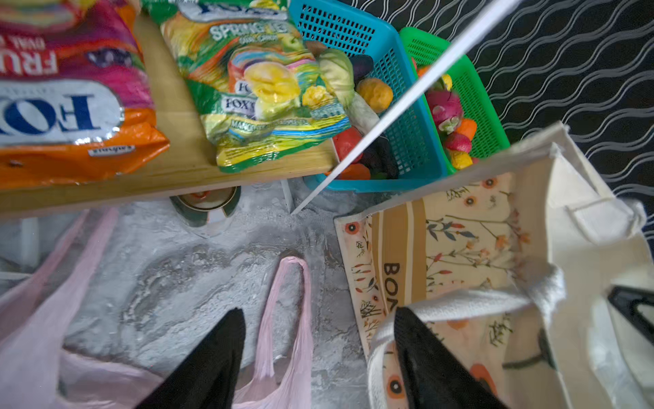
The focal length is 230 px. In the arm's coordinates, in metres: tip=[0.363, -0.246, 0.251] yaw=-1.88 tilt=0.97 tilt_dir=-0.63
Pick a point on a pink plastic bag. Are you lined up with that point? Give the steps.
Pink plastic bag: at (260, 395)
Where the gripper would land if it went straight down: (241, 311)
Gap right in the image ≈ 0.031 m
Gap up in the image ≈ -0.083 m
Image right, in the arm's axes = (cos(yaw), sin(yaw)) = (cos(-1.88), sin(-1.88)) = (-0.304, -0.953)
Image up, in the arm's axes = (-sin(yaw), cos(yaw)) = (0.953, -0.304)
Move = gap right * image right + gap up * image up = 0.031 * (-0.304, -0.953) + (-0.083) * (0.953, -0.304) = (-0.089, -0.004) m
Goal = tip + move = (0.363, -0.246) + (-0.089, -0.004) = (0.274, -0.250) m
Distance to move = sqrt((-0.089)^2 + (-0.004)^2) = 0.089 m
Lined up (within 0.02 m)? 0.089 >= 0.02, so no
